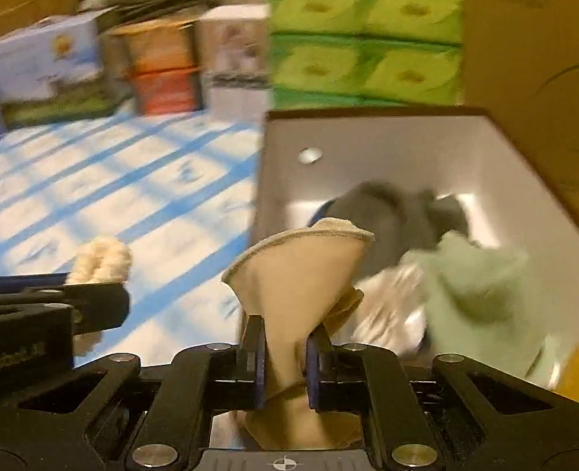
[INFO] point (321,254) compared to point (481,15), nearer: point (321,254)
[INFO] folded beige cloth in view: yes
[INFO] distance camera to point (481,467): 5.3 centimetres
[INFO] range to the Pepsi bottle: not found
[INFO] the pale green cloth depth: 28.2 centimetres
